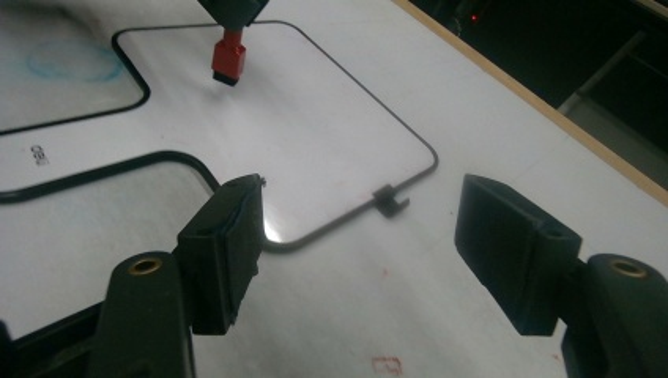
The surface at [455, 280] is 0.0 centimetres above the tabletop.
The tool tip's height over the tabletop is 6.7 centimetres.
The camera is 14.9 centimetres above the tabletop.
